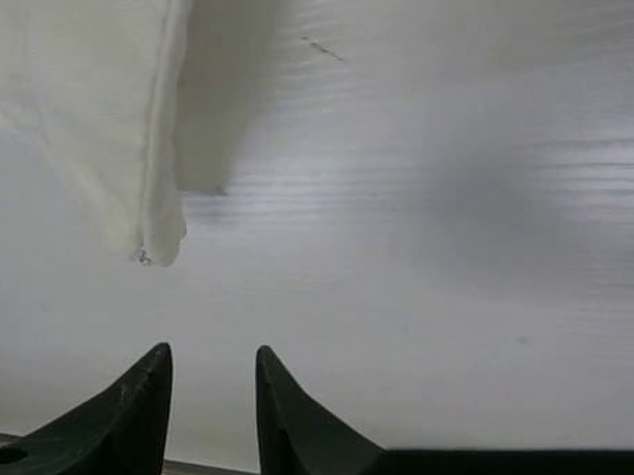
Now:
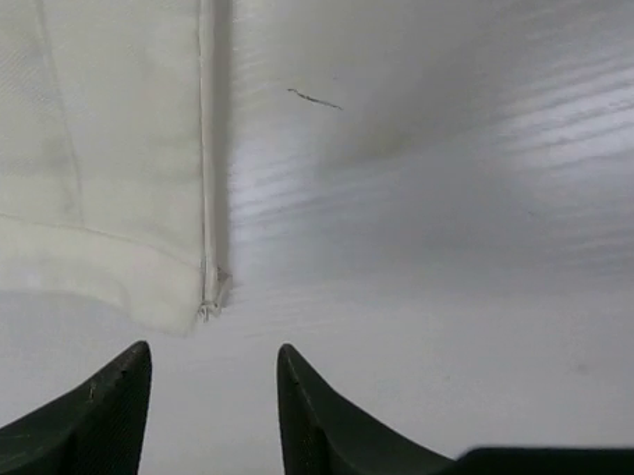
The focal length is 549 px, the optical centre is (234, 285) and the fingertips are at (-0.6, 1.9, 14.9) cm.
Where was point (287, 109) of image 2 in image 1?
[301, 56]
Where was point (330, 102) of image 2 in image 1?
[339, 55]
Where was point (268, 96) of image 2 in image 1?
[286, 42]
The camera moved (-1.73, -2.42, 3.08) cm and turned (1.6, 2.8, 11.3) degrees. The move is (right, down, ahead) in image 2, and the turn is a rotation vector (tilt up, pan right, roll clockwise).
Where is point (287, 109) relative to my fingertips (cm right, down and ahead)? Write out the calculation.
Same point in image 1: (301, 56)
Lens distortion: small
Without the rotation = (301, 56) rotated by (-1.6, -2.8, -11.3) degrees = (230, 68)
Shift in x = 230 - 287 = -57 px
Pixels from centre = 230 - 234 = -4 px
Depth = (focal length × move right - pixels from centre × move ahead) / shift = (549 × (-1.73) - (-4) × 3.08) / (-57) = (-949.77 - (-12.32)) / (-57) = -937.45 / (-57) = 16.4 cm
Right of the camera = (x - centre x) × depth / focal length = (287 - 234) × 16.4 / 549 = 1.6 cm
Down from the camera = (y - centre y) × depth / focal length = (109 - 285) × 16.4 / 549 = -5.3 cm
From the fingertips = (right, down, depth) - fingertips = (1.6, -5.3, 16.4) - (-0.6, 1.9, 14.9) = (2.2, -7.2, 1.5) cm
If I closed now, would that point be between the fingertips? no
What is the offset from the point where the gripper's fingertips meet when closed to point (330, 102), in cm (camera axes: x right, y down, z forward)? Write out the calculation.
Same point in image 1: (339, 55)
Lens distortion: small
Without the rotation = (339, 55) rotated by (-1.6, -2.8, -11.3) degrees = (266, 61)
Shift in x = 266 - 330 = -64 px
Pixels from centre = 266 - 234 = 32 px
Depth = (focal length × move right - pixels from centre × move ahead) / shift = (549 × (-1.73) - 32 × 3.08) / (-64) = (-949.77 - 98.56) / (-64) = -1048.33 / (-64) = 16.4 cm
Right of the camera = (x - centre x) × depth / focal length = (330 - 234) × 16.4 / 549 = 2.9 cm
Down from the camera = (y - centre y) × depth / focal length = (102 - 285) × 16.4 / 549 = -5.5 cm
From the fingertips = (right, down, depth) - fingertips = (2.9, -5.5, 16.4) - (-0.6, 1.9, 14.9) = (3.5, -7.4, 1.5) cm
If I closed now, would that point be between the fingertips? no
